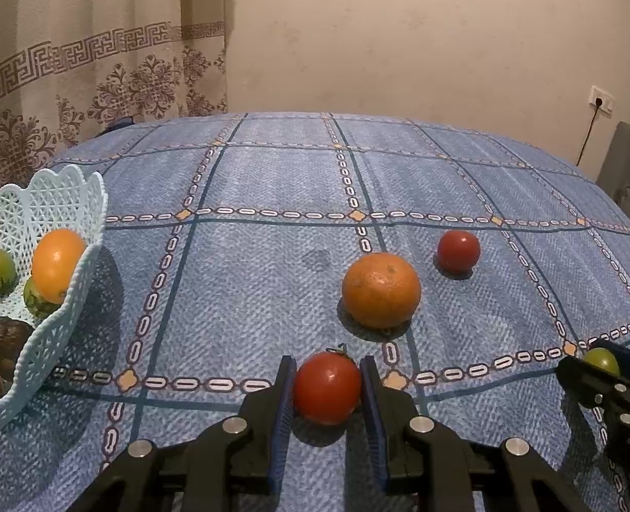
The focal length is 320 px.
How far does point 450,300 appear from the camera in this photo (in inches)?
6.85

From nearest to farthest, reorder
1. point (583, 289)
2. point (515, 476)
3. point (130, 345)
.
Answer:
point (515, 476), point (130, 345), point (583, 289)

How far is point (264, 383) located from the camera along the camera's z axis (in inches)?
5.08

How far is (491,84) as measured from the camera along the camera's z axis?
91.0cm

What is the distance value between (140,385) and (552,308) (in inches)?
9.89

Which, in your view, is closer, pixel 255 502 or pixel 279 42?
pixel 255 502

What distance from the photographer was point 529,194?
287 millimetres

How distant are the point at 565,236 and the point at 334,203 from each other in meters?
0.225

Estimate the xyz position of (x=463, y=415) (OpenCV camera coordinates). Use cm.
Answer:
(6.8, 7.2, 12.0)

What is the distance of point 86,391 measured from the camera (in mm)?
112

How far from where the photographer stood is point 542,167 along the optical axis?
0.359 m

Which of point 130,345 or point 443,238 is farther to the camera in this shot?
point 443,238

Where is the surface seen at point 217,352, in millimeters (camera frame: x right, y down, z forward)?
(-46, 44, 139)

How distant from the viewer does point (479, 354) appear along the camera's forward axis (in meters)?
0.146

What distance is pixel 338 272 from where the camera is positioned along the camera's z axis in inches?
7.36

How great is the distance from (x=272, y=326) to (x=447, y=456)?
0.109 m

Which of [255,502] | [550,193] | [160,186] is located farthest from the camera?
[550,193]

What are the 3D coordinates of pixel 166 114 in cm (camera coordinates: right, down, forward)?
(-32.6, -31.8, 59.1)

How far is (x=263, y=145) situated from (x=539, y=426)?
1.087 ft

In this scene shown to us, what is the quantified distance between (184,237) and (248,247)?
46 mm

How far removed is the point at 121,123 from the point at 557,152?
152.3cm

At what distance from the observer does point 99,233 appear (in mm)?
126

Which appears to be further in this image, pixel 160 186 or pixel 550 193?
pixel 550 193
